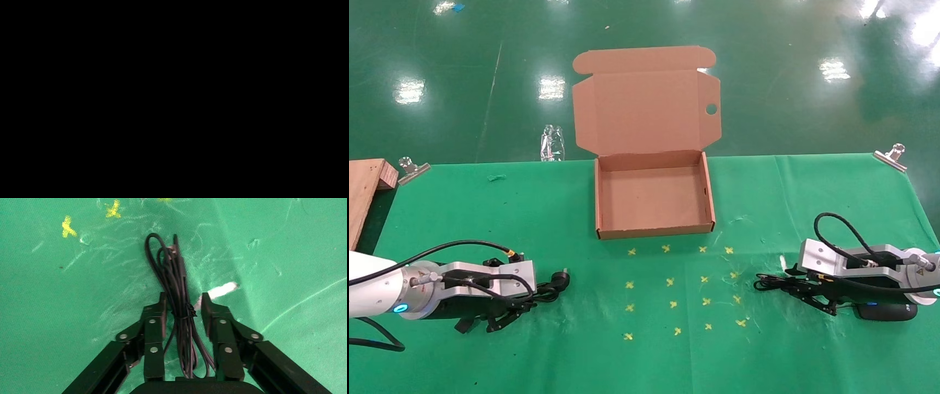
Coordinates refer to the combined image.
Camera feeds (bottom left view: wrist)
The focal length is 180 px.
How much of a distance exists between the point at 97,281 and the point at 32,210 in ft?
0.259

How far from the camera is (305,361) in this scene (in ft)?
0.624

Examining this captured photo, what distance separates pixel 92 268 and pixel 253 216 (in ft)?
0.533

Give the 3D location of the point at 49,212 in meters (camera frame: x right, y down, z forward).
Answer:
(-0.108, -0.074, 0.152)

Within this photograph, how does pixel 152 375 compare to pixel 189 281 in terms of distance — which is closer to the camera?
pixel 152 375

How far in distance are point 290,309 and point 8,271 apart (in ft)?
0.874

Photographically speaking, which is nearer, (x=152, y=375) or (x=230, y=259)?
(x=152, y=375)

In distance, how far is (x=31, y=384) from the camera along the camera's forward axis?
0.520ft

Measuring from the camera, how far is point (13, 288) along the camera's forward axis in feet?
0.496

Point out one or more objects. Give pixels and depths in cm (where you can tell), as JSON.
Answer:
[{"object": "thin mouse cord", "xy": [167, 267]}, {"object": "white scrap", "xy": [222, 290], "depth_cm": 17.4}]

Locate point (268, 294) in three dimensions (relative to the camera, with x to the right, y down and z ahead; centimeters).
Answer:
(9.6, -0.4, 18.1)

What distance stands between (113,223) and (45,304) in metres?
0.094

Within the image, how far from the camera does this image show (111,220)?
15.9cm

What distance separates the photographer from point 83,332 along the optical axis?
162 millimetres

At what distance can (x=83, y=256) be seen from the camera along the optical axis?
158mm

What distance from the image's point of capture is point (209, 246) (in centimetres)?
17.0

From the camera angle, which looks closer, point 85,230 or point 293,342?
point 85,230

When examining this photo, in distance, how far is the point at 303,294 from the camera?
187mm
